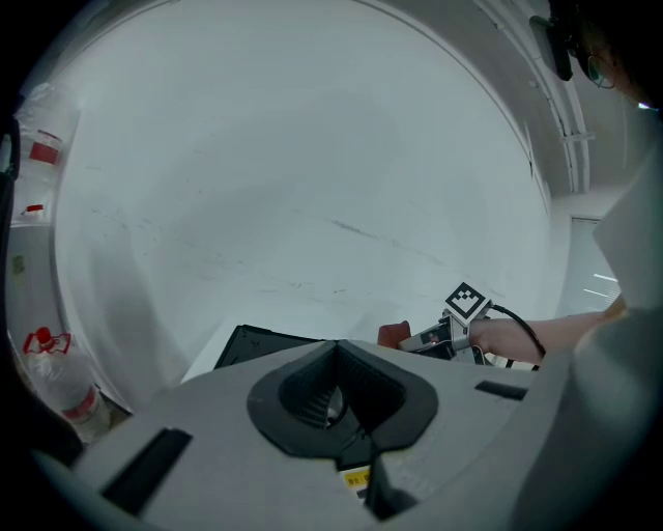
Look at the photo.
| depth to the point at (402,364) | 0.072 m |
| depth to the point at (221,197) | 0.244 m |
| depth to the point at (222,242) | 0.260 m |
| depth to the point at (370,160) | 0.294 m |
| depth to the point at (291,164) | 0.263 m |
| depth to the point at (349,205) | 0.303 m |
